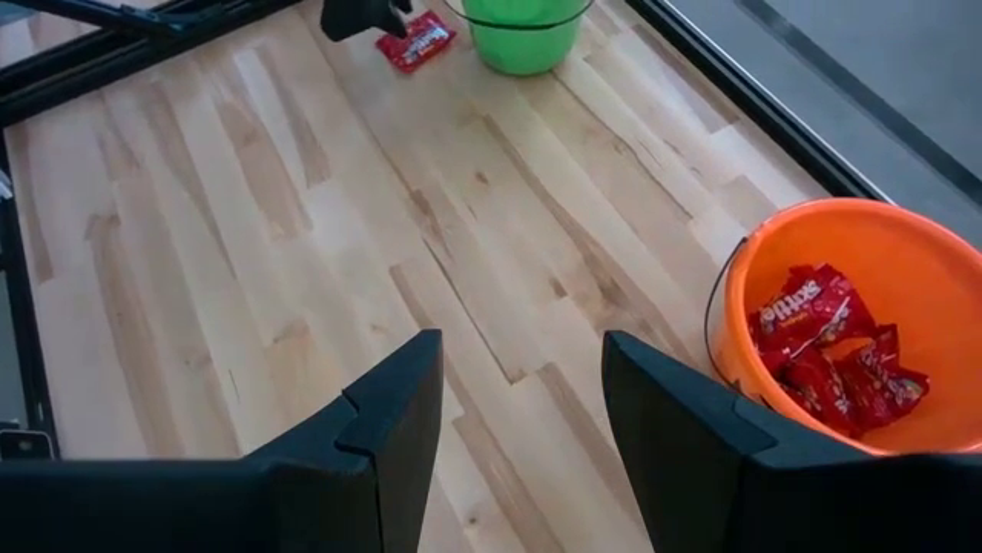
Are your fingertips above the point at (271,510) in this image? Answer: yes
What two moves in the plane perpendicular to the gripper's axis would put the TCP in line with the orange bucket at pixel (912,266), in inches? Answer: right by 10.7 in / down by 2.2 in
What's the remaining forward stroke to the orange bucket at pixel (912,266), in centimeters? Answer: 21.7 cm
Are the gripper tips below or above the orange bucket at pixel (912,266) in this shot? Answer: below
